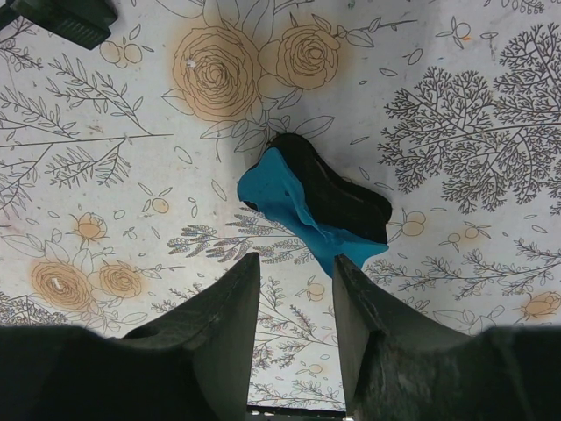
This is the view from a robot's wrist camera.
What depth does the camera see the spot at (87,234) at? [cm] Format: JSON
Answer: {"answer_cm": 22.1}
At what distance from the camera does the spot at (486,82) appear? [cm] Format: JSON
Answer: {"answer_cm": 15.6}
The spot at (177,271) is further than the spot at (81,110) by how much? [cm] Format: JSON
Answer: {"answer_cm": 4.1}
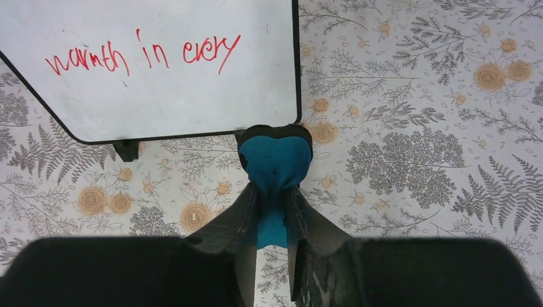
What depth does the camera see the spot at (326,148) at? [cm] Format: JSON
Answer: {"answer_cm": 37.2}
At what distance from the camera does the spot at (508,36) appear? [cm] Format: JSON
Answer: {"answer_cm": 38.1}
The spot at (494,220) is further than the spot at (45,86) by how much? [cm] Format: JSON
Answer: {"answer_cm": 5.1}
